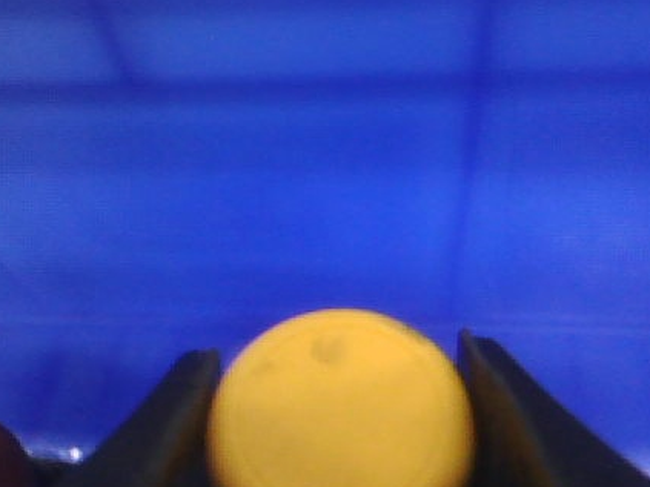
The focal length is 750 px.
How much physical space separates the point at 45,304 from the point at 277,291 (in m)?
0.09

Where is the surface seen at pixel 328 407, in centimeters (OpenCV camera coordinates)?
(0.0, 2.2, 10.4)

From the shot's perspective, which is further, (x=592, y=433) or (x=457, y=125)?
(x=457, y=125)

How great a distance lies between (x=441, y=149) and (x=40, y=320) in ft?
0.55

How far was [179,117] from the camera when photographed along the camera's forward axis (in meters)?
0.17

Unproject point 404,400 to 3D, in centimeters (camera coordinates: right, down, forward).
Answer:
(1.1, 2.1, 10.4)

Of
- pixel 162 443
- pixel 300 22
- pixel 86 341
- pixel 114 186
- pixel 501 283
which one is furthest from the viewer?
pixel 86 341

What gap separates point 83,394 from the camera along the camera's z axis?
10.23 inches

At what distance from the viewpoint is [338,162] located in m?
0.18

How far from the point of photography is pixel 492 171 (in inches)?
7.10

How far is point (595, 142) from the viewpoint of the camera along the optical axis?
16.9cm

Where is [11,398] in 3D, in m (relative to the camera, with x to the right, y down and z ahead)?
(-0.106, 0.052, 0.261)

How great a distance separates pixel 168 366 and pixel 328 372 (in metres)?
0.17

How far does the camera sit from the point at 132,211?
0.20 m

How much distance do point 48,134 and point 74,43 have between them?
34 mm

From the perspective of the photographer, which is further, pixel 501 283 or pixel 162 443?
pixel 501 283

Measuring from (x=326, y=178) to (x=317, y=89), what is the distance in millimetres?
33

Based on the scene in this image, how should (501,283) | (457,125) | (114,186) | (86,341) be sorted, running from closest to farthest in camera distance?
(457,125) < (114,186) < (501,283) < (86,341)

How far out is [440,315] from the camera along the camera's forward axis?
0.838 feet

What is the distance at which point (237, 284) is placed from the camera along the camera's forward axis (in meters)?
0.24

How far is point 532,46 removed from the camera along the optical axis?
144 millimetres

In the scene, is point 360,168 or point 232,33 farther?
point 360,168

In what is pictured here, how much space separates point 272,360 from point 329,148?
0.08 meters
